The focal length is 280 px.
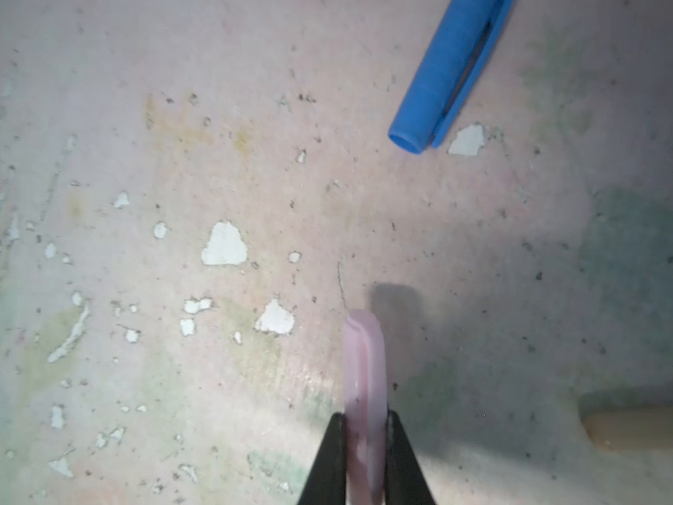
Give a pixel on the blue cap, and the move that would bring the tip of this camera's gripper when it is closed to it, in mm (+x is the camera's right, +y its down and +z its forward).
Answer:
(443, 74), offset (26, -105, -5)

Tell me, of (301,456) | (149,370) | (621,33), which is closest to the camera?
(621,33)

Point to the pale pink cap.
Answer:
(365, 362)

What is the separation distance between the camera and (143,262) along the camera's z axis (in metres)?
0.13

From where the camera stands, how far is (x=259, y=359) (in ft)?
0.39

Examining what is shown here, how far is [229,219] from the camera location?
12.1 centimetres

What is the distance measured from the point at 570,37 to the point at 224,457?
7.68 inches

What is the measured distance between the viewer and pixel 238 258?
0.12 meters

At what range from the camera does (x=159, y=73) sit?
0.421 ft

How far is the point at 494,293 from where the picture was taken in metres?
0.09

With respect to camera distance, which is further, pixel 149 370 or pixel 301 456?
pixel 149 370

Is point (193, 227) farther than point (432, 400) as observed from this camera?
Yes

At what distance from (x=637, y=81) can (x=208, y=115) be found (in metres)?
0.15

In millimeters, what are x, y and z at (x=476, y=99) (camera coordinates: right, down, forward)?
(47, -48, 93)

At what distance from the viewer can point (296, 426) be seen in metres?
0.12

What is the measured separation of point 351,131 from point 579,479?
13.8cm

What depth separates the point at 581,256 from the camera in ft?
0.28

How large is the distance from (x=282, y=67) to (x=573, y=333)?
136 millimetres

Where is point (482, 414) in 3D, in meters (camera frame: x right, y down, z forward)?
(0.052, 0.054, 0.095)
